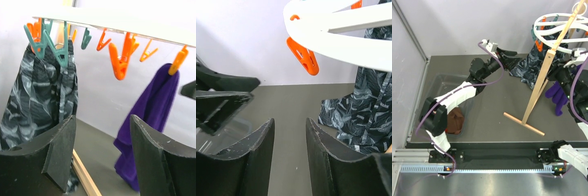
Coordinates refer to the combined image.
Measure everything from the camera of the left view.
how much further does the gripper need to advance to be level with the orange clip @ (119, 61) 3.8 inches ahead.
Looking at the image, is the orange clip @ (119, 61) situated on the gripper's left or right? right
